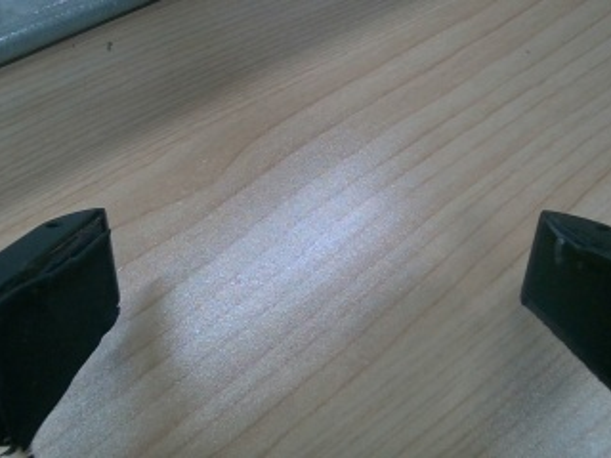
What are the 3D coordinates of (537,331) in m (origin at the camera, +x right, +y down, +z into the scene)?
(0.061, 0.027, 0.111)

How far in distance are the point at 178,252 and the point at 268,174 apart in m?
0.035

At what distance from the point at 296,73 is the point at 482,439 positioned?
12.2 centimetres

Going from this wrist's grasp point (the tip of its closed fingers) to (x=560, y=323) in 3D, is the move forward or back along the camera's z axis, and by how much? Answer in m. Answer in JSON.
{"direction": "back", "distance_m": 0.031}

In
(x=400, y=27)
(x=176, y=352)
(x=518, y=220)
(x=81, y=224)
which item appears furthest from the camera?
(x=400, y=27)

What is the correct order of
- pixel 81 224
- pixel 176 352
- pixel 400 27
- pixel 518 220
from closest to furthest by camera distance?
pixel 81 224, pixel 176 352, pixel 518 220, pixel 400 27

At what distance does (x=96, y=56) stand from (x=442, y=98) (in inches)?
4.77

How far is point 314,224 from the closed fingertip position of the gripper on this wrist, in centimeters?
1.0

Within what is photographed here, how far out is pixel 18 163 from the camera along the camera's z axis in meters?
0.124

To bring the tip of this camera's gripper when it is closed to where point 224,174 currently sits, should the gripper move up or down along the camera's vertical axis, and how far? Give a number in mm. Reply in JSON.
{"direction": "up", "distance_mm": 19}

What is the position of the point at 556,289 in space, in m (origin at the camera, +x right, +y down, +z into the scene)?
(0.048, 0.012, 0.081)

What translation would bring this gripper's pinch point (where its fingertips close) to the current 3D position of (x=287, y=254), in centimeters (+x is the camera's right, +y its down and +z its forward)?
(-1.2, 0.5, 0.4)

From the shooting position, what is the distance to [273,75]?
0.143 m

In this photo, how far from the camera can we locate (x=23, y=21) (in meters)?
0.141

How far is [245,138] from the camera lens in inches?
5.18

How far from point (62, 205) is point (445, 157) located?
0.117m

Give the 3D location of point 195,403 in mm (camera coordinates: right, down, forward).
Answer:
(-27, 42, 99)

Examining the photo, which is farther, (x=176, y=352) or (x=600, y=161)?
(x=600, y=161)

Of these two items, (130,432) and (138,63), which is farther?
(138,63)

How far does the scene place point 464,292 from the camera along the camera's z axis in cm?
11.4

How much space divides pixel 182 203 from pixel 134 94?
1.80 inches

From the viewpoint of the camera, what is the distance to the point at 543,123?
140 millimetres

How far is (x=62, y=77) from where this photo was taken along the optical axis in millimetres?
138

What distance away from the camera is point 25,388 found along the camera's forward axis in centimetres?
6.4

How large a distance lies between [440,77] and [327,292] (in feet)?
0.291

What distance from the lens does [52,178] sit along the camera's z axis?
122 mm

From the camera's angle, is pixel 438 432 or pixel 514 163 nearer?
pixel 438 432
